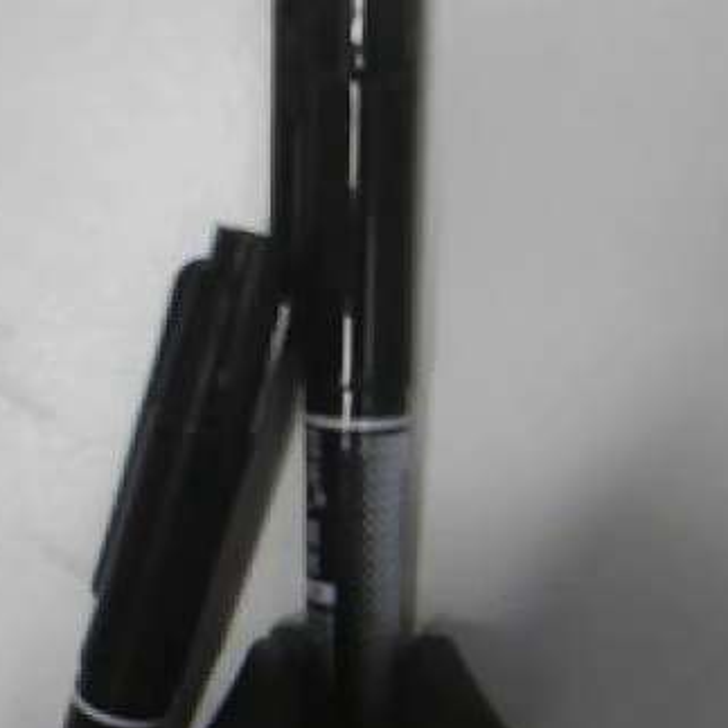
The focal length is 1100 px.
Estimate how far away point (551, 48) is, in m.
0.09
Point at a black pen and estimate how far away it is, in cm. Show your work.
Position in the image: (190, 451)
Endpoints: (98, 574), (204, 604)
Size in the image = sqrt((204 - 98)^2 + (604 - 574)^2) = 110 px
Actual size ≈ 1.0 cm
Depth = focal length * actual size / size in the image = 1100 * 1.0 / 110 = 10.0 cm
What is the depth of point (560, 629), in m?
0.10
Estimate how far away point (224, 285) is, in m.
0.10
